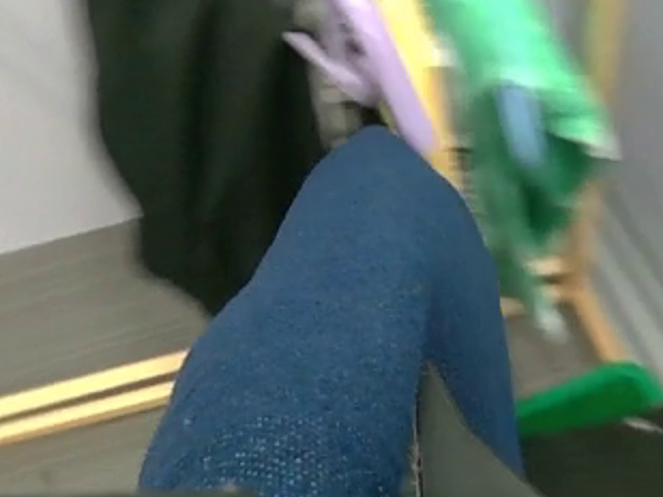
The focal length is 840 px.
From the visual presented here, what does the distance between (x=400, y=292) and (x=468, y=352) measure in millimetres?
26

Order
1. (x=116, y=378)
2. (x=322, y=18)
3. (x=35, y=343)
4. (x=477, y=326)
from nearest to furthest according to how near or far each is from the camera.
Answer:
(x=477, y=326) < (x=322, y=18) < (x=116, y=378) < (x=35, y=343)

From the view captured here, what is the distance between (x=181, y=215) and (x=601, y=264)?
39.5 cm

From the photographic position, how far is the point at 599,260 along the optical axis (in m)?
0.716

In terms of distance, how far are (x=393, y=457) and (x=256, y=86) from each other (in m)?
0.326

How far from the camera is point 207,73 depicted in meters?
0.422

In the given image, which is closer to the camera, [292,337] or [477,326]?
[292,337]

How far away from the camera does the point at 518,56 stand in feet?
1.168

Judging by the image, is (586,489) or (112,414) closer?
(586,489)

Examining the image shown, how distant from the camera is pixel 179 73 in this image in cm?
41.5

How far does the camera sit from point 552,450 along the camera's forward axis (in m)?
0.496

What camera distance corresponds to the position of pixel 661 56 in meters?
0.629

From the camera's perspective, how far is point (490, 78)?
35.6 centimetres

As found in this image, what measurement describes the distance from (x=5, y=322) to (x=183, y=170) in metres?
0.397

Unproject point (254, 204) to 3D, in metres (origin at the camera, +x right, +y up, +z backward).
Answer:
(-0.041, 0.023, -0.456)

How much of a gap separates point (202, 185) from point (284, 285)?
1.088 feet

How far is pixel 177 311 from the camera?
2.467 feet

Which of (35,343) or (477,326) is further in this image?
(35,343)

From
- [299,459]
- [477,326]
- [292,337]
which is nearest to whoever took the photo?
[299,459]

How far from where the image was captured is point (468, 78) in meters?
0.366

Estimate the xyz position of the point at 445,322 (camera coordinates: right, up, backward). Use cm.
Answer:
(2.1, -1.3, -15.0)

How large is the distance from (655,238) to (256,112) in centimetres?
43.7

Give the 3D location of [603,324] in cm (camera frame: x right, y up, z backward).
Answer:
(21.6, -6.0, -64.9)
